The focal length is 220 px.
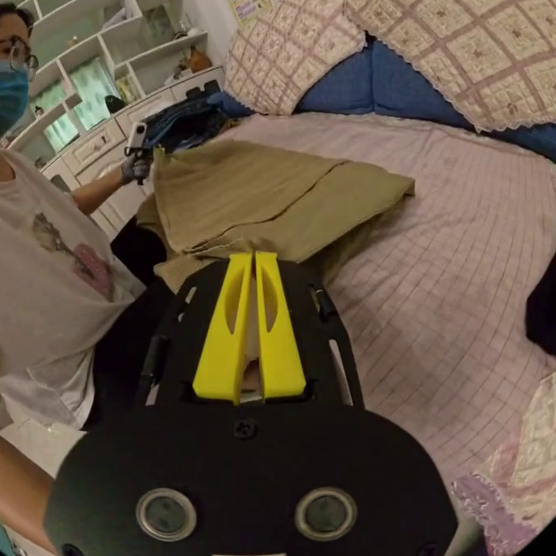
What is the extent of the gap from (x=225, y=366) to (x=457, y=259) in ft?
1.064

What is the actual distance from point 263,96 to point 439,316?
1.239m

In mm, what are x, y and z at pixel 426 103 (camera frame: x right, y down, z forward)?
(465, -507, 462)

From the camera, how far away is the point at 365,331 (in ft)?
0.802

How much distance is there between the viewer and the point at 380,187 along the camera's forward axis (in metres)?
0.313

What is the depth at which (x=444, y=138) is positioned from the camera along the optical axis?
432 millimetres

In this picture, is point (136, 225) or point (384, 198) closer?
point (384, 198)

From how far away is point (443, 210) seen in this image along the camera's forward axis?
1.005 feet

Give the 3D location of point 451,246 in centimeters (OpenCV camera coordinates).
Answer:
(24.9, -3.8, 26.6)

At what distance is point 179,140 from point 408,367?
132.5 cm

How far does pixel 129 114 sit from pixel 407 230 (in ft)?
6.741

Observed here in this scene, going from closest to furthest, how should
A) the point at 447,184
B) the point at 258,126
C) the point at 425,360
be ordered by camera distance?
the point at 425,360 < the point at 447,184 < the point at 258,126

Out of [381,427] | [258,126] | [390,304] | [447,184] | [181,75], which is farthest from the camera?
[181,75]

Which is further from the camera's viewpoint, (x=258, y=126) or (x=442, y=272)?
(x=258, y=126)

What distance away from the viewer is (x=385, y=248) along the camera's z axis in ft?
0.962

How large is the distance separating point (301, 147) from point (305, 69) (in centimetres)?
48.8

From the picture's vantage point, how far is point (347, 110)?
71.9cm

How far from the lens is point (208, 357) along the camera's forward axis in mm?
68

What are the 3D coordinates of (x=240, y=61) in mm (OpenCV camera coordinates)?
(-203, -1308, 948)

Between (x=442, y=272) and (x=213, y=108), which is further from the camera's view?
(x=213, y=108)

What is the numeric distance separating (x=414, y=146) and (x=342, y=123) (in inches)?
13.00

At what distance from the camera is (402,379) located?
0.202 metres

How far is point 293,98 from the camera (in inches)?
32.06
